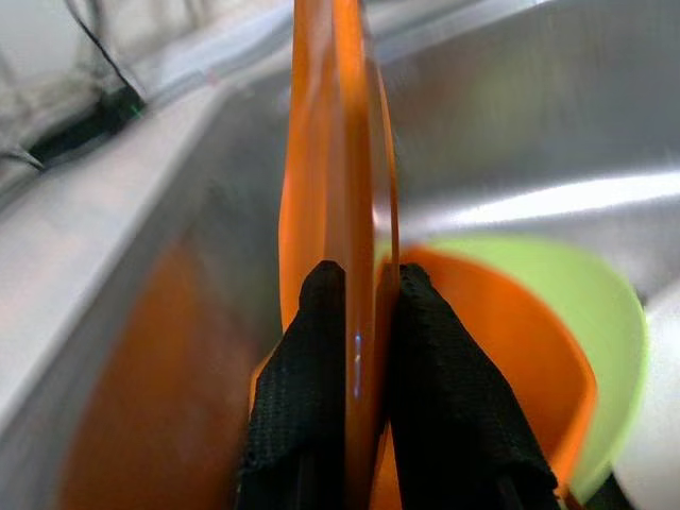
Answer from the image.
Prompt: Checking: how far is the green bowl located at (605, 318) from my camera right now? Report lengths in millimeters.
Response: 240

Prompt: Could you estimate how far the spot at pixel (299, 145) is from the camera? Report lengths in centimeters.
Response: 18.8

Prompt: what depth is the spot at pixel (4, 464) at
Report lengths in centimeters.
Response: 16.4

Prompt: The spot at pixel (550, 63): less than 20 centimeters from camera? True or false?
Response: false

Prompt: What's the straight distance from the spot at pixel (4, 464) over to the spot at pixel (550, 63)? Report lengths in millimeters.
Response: 354

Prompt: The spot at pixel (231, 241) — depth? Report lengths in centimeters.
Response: 29.1

